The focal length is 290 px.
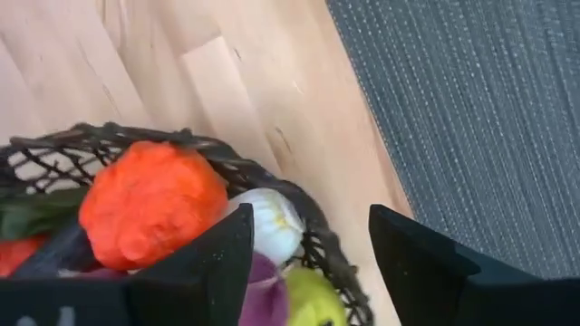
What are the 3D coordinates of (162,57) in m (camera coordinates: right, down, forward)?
(-0.111, -0.095, 0.256)

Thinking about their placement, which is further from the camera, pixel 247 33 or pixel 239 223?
pixel 247 33

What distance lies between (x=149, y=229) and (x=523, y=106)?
30.9cm

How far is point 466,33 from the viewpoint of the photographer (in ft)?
0.80

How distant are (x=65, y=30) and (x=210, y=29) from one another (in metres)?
0.13

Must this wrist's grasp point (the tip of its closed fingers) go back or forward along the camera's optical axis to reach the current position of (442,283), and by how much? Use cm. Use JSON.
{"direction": "back", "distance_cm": 4.4}

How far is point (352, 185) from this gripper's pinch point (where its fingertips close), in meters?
0.17

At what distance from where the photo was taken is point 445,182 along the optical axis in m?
0.27

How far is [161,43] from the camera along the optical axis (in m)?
0.25

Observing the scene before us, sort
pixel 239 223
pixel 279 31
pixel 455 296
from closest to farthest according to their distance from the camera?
pixel 455 296
pixel 239 223
pixel 279 31

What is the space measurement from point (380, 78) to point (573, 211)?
22.1 cm

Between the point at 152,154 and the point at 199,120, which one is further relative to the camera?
the point at 199,120

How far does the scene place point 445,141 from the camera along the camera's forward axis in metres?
0.26

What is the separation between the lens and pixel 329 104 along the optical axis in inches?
10.20

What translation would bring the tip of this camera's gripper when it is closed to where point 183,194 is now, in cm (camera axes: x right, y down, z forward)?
(-6.6, -0.3, 4.4)

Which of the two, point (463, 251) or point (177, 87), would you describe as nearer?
point (463, 251)

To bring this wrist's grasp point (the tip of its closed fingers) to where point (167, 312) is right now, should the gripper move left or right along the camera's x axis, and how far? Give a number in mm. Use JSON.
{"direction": "left", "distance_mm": 28}

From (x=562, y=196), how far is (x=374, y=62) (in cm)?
21.5

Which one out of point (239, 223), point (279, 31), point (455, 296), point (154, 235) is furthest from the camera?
point (279, 31)

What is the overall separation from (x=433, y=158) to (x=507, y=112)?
0.07m

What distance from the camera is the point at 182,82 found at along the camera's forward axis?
0.26m

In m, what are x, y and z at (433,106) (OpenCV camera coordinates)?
(0.128, -0.052, 0.256)

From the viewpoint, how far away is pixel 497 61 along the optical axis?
24.7 cm

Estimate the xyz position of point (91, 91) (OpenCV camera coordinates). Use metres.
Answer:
(-0.179, -0.067, 0.263)

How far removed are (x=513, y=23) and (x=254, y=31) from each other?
218 mm

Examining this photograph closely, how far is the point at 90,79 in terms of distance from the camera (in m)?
0.26

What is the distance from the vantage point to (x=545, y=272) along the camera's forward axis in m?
0.28
